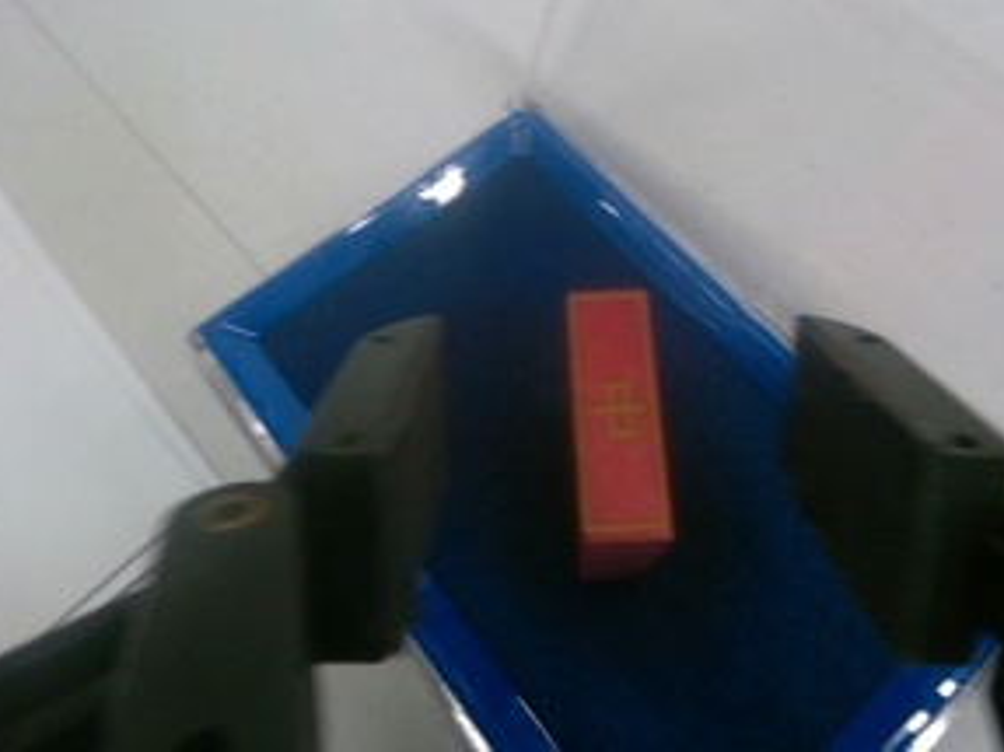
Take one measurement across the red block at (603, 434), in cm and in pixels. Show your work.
Actual size: about 1.1 cm
Edges: (571, 436), (661, 431)
Apparent size = sqrt((661 - 571)^2 + (436 - 431)^2) = 90 px
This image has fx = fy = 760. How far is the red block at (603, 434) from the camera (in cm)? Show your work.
Distance from the camera = focal length * actual size / apparent size = 760 * 1.1 / 90 = 9.3 cm
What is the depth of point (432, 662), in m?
0.121
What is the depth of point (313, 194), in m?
0.178
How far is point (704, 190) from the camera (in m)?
0.174
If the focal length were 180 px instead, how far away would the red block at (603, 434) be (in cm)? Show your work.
Distance from the camera = focal length * actual size / apparent size = 180 * 1.1 / 90 = 2.2 cm
